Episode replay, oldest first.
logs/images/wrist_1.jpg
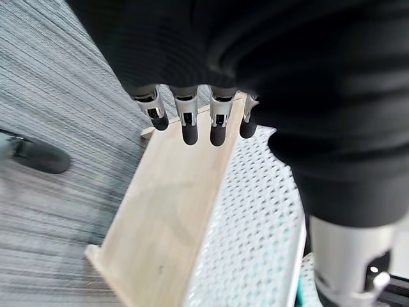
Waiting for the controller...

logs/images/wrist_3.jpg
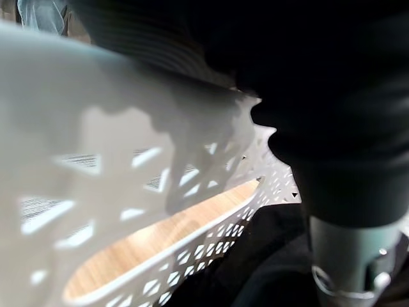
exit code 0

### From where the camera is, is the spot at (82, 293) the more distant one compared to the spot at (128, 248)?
no

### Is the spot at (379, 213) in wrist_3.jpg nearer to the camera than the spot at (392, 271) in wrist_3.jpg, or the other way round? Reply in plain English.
It's the spot at (379, 213) in wrist_3.jpg.

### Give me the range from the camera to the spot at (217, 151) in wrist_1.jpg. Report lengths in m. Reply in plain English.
Close to 0.335 metres.

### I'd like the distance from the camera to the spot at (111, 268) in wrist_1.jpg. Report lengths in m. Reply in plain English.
0.396 metres from the camera.

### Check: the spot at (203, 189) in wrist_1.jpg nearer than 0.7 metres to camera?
yes

